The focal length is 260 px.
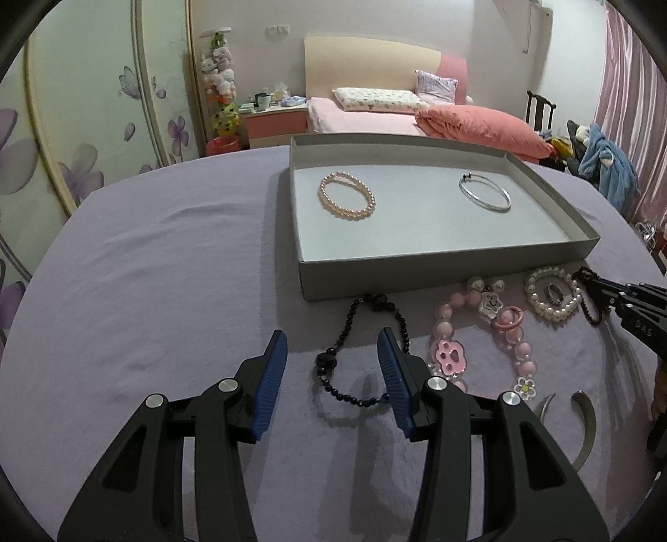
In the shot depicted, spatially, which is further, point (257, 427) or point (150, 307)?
point (150, 307)

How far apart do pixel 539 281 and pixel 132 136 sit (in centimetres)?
142.5

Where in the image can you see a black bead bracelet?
(326, 361)

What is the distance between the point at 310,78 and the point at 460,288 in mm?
2058

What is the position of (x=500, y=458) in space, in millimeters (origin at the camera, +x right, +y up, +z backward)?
(47, -53, -46)

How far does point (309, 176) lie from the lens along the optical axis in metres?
0.255

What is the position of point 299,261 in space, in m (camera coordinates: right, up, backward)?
(-0.017, 0.005, -0.131)

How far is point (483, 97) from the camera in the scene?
1.824m

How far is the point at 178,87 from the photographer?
1.137m

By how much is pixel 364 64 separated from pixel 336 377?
2192mm

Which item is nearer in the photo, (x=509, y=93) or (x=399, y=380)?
(x=399, y=380)

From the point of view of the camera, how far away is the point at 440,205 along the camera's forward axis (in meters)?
0.230

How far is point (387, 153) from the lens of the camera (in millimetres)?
284

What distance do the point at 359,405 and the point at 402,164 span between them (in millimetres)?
272

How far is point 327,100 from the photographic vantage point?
1.654 meters

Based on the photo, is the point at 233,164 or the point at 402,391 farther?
the point at 233,164

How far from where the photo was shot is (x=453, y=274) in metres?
0.156

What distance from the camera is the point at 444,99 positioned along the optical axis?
164.9 centimetres
